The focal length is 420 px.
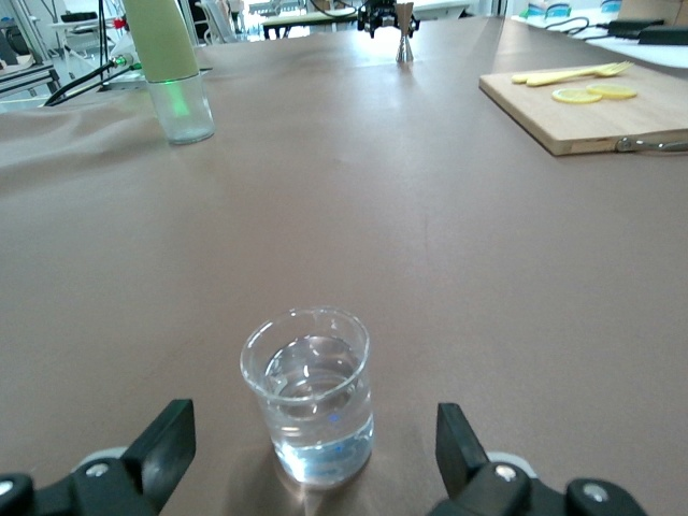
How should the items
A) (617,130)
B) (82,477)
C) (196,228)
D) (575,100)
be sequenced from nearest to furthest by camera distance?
(82,477)
(196,228)
(617,130)
(575,100)

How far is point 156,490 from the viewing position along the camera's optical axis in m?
0.119

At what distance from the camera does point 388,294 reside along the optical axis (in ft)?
0.889

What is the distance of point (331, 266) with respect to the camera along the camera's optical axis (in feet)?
0.993

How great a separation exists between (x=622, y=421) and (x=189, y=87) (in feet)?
1.917

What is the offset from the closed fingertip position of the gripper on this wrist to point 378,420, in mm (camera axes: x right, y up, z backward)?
(26, -16, -32)

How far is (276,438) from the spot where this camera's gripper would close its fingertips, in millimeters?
21

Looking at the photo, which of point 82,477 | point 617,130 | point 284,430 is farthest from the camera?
point 617,130

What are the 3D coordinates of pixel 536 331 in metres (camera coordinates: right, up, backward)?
(0.107, -0.040, -0.232)

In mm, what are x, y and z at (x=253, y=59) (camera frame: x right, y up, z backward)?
(-268, 575, -1187)

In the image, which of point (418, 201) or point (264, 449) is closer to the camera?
point (264, 449)

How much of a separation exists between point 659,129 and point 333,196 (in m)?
0.340

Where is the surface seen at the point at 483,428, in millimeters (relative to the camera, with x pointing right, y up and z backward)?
(62, -76, -187)

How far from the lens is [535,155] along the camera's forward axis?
437mm

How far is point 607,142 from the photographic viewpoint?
16.54 inches

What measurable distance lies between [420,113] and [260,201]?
31.2cm

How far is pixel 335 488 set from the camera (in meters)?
0.172

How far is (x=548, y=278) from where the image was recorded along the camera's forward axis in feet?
0.882

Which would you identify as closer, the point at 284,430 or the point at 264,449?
the point at 284,430

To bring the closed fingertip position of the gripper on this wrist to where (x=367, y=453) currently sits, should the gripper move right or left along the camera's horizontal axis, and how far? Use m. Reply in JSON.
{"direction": "right", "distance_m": 0.020}

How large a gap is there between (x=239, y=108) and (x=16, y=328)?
1.777ft

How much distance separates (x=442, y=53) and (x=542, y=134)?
641 millimetres

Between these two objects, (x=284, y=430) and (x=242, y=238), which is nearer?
(x=284, y=430)

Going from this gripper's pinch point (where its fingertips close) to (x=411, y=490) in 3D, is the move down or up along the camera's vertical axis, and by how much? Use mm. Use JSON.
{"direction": "down", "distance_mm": 34}

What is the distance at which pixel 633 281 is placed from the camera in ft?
0.850

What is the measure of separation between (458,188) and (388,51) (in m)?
0.858

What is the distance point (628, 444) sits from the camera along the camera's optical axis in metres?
0.175
